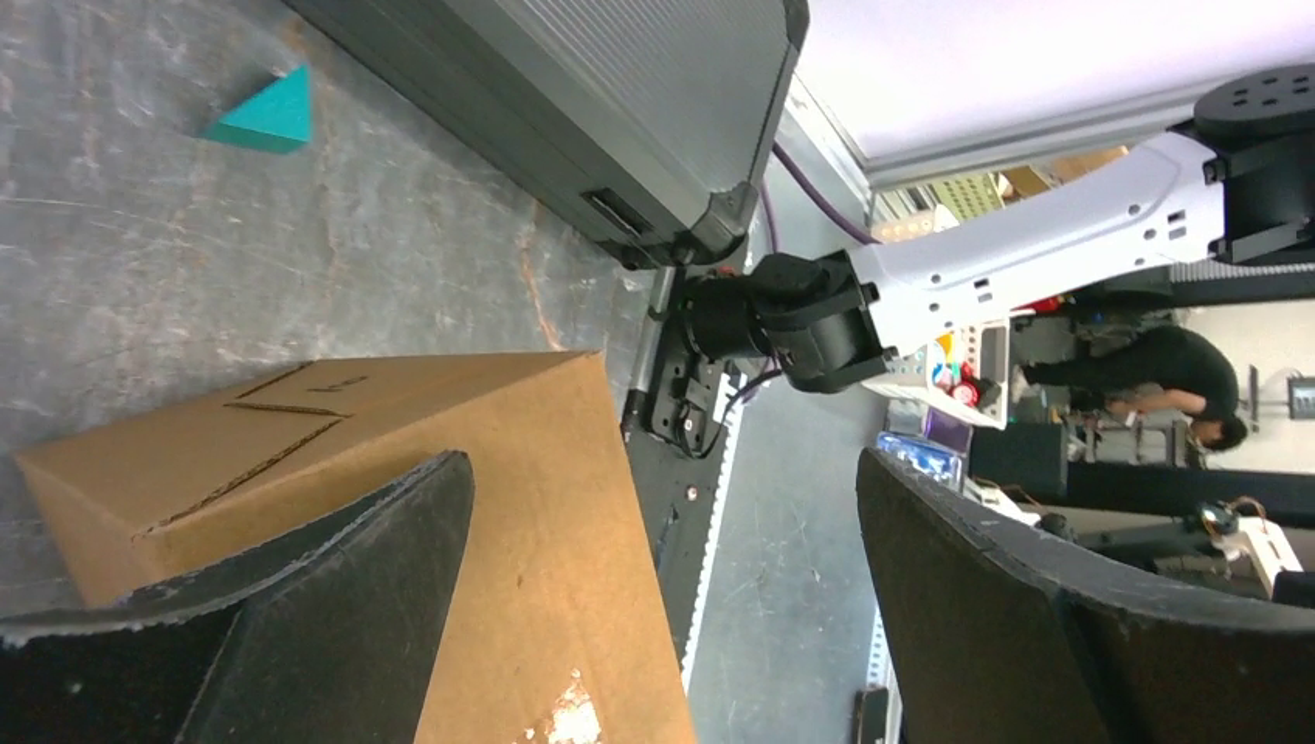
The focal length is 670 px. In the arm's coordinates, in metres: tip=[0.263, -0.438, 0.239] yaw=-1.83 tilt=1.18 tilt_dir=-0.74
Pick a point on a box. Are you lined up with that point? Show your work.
Box: at (180, 484)
Spot straight below the gripper: (548, 453)
Gap right in the picture ≈ -0.073 m
Gap up in the picture ≈ -0.005 m
Picture right, in the arm's axes = (cos(yaw), sin(yaw)) = (cos(-1.83), sin(-1.83)) = (-0.256, -0.967)
Picture up, in the arm's axes = (-sin(yaw), cos(yaw)) = (0.967, -0.256)
Move = gap right · picture right + gap up · picture up = -0.073 · (-0.256, -0.967) + (-0.005) · (0.967, -0.256) = (0.014, 0.072) m
Target = tip + move = (0.263, -0.438) + (0.014, 0.072) = (0.277, -0.366) m
Length of the move = √(0.014² + 0.072²) = 0.073 m
Lined up (within 0.02 m)? 0.073 ≥ 0.02, so no
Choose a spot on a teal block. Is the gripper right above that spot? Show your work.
Teal block: at (267, 124)
Spot straight below the gripper: (548, 453)
Gap right in the picture ≈ -0.021 m
Gap up in the picture ≈ 0.133 m
Picture right, in the arm's axes = (cos(yaw), sin(yaw)) = (cos(-1.83), sin(-1.83)) = (-0.256, -0.967)
Picture up, in the arm's axes = (-sin(yaw), cos(yaw)) = (0.967, -0.256)
Move = gap right · picture right + gap up · picture up = -0.021 · (-0.256, -0.967) + 0.133 · (0.967, -0.256) = (0.134, -0.014) m
Target = tip + move = (0.263, -0.438) + (0.134, -0.014) = (0.397, -0.452) m
Length of the move = √(0.134² + (-0.014)²) = 0.135 m
Lined up (within 0.02 m)? 0.135 ≥ 0.02, so no
